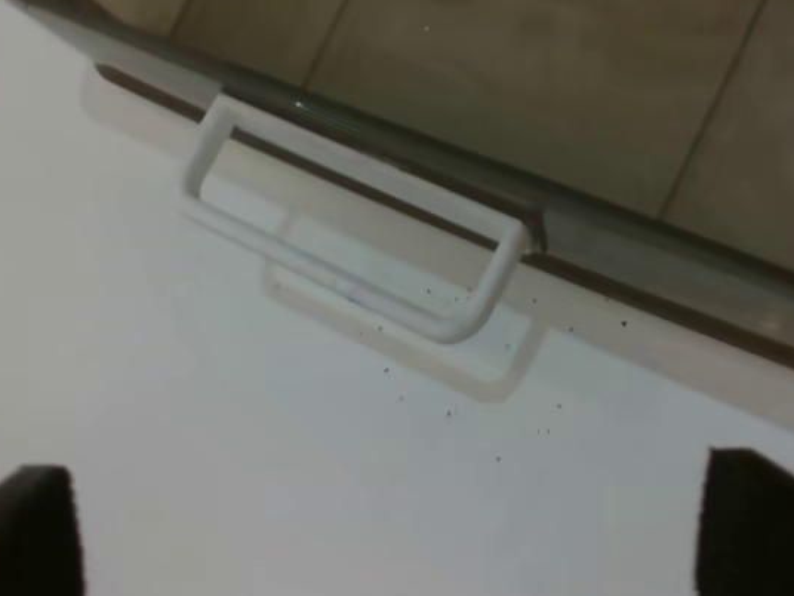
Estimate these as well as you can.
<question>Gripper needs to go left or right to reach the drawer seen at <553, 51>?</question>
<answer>right</answer>
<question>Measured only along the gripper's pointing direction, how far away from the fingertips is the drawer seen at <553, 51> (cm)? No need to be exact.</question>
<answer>21 cm</answer>
